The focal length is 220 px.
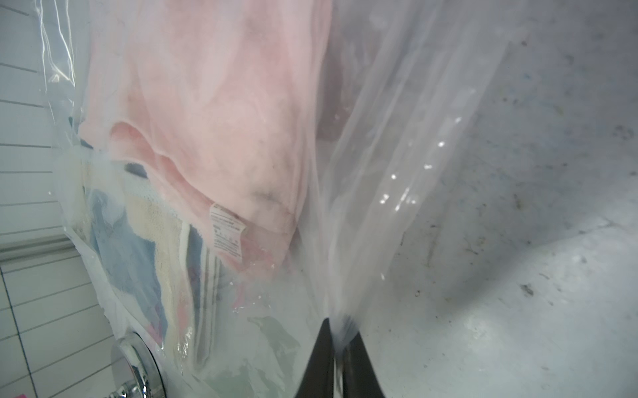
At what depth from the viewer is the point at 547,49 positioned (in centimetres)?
7.5

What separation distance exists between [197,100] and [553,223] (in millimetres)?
162

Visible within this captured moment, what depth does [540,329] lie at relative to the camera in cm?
8.8

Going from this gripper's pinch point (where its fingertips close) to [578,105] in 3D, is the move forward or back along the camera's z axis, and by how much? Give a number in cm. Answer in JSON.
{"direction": "back", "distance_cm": 2.2}

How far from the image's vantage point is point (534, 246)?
0.085m

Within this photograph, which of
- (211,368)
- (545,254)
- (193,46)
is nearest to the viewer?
(545,254)

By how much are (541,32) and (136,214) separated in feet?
1.041

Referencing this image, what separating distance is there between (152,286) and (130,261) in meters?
0.049

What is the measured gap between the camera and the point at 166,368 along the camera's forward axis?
0.294 metres

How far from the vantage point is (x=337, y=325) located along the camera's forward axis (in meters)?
0.085

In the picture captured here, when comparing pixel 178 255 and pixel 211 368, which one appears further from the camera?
pixel 211 368

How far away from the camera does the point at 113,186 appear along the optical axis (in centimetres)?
25.1

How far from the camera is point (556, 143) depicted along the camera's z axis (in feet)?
0.254

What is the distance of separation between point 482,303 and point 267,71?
0.131 meters

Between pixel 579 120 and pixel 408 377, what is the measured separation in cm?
12.9

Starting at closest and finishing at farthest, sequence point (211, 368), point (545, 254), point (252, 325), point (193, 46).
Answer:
point (545, 254) → point (193, 46) → point (252, 325) → point (211, 368)

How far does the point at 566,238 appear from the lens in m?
0.080

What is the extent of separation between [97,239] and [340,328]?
16.03 inches

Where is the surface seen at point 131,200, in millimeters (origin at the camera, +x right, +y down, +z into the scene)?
(-204, 1, 232)

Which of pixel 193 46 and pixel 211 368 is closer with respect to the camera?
pixel 193 46

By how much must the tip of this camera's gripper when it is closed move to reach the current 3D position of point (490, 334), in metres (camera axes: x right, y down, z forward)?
(0.070, 0.004, 0.001)

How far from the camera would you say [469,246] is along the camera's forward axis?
0.096 metres

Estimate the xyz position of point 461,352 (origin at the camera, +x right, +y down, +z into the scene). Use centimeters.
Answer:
(6.2, 6.6, 10.4)

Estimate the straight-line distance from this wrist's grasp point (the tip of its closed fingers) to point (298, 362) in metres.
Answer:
0.094

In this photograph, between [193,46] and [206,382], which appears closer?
[193,46]

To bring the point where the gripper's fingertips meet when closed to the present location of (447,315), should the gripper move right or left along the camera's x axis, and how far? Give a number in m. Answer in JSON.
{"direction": "right", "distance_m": 0.056}

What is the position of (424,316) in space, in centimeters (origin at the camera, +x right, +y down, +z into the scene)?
(4.8, 5.4, 11.0)
